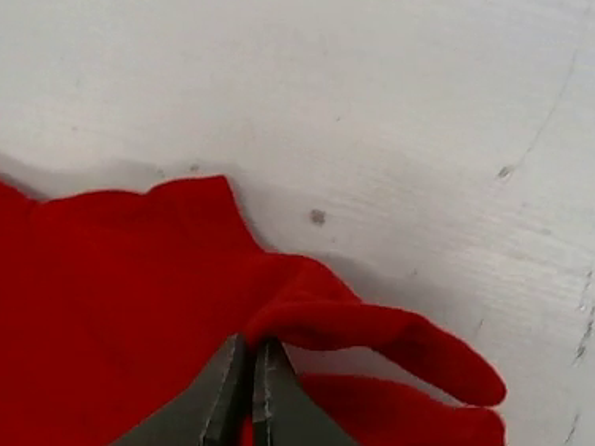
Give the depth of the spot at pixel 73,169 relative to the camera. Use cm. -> 27.2 cm
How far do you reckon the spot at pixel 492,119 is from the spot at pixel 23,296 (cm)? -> 20.8 cm
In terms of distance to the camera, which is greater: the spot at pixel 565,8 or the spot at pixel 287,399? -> The spot at pixel 565,8
